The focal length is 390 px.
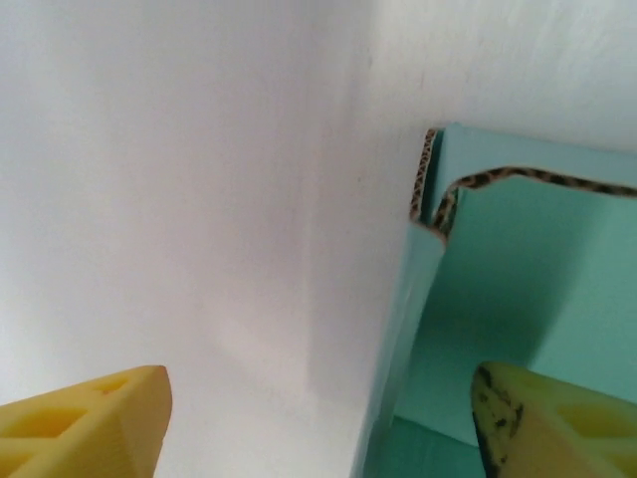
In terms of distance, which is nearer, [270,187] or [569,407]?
[569,407]

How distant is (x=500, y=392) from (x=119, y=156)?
0.404 ft

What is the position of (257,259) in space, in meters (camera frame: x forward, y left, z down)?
(0.123, 0.018, 0.006)

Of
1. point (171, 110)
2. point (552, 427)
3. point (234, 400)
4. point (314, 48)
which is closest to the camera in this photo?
point (552, 427)

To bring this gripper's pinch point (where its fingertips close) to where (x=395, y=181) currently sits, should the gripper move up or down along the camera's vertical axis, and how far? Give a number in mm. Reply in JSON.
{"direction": "up", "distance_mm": 48}

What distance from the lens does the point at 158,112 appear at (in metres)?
0.108

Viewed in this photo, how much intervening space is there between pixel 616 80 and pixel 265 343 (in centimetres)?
12.3

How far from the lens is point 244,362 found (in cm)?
15.5

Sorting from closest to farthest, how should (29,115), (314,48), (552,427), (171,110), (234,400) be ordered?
(552,427) → (314,48) → (171,110) → (29,115) → (234,400)

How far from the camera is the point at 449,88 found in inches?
3.05

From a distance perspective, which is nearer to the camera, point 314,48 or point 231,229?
point 314,48

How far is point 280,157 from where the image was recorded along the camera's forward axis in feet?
0.330

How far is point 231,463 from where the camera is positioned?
21.1 centimetres

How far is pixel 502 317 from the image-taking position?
0.095m

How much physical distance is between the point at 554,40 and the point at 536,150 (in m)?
0.019

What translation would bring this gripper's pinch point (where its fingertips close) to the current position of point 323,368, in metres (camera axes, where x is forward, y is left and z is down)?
(0.045, -0.001, 0.011)

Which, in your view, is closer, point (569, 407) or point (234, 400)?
point (569, 407)

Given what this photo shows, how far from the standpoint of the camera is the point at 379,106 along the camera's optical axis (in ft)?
0.277

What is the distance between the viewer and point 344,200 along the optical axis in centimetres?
10.0

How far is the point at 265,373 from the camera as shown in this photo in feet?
0.504

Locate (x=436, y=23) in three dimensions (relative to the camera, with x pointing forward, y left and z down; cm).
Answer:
(7.3, -2.3, -4.0)

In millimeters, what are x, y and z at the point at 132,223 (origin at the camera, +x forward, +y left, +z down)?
(137, 64, -5)

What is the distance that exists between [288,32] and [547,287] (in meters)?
0.080

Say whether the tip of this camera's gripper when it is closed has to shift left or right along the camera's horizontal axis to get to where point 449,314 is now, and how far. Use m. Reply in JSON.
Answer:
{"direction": "right", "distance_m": 0.033}

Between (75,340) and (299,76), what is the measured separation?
19.2 centimetres

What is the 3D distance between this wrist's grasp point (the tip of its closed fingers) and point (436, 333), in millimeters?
35

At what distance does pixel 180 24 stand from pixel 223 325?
10.0 centimetres
